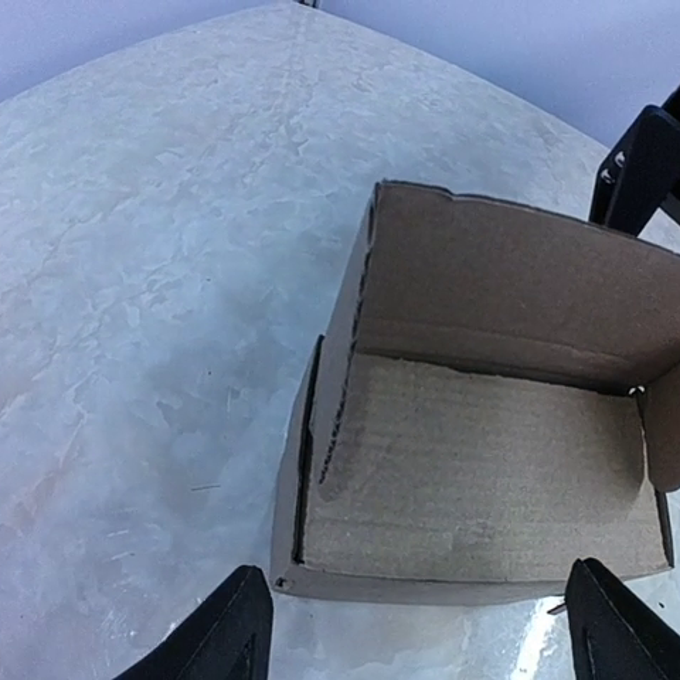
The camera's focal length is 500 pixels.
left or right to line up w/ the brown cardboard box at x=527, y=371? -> right
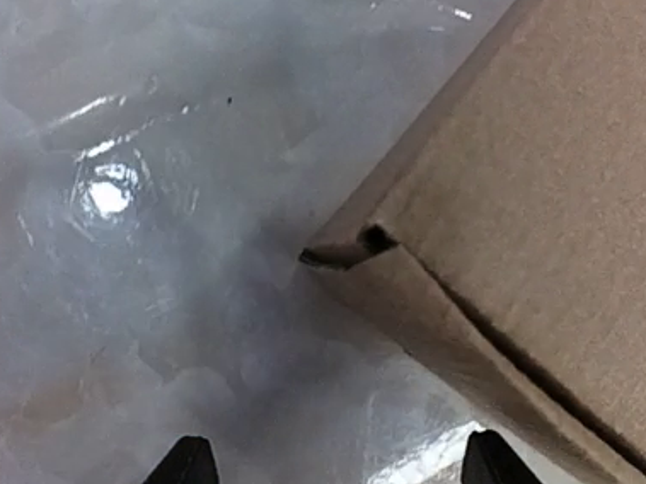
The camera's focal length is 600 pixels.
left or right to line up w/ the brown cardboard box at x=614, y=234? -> right
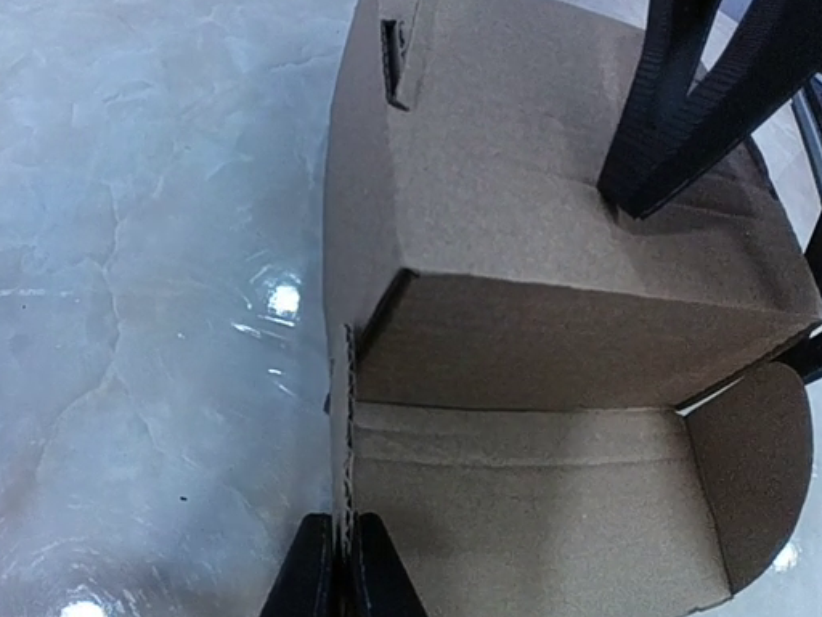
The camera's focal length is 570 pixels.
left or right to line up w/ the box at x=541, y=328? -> right
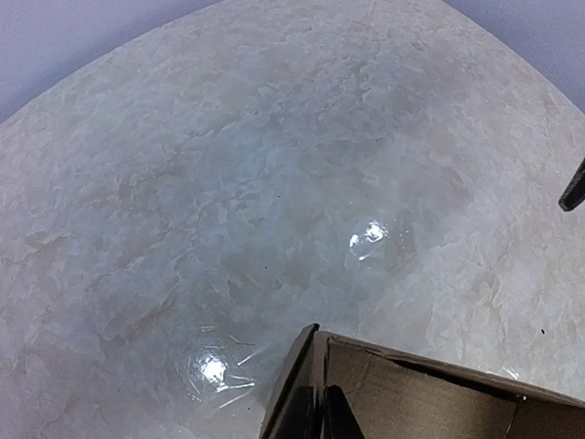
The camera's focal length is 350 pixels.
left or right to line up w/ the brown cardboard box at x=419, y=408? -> right
